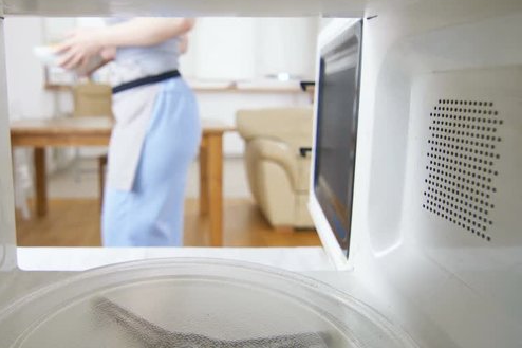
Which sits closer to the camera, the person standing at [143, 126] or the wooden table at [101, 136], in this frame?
person standing
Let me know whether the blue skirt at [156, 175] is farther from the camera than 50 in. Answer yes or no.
Yes.
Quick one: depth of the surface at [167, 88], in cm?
218.9
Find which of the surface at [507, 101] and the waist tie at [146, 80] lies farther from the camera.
waist tie at [146, 80]
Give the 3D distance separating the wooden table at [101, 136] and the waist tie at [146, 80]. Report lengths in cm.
117.6
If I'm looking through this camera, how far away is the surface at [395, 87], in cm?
127.5
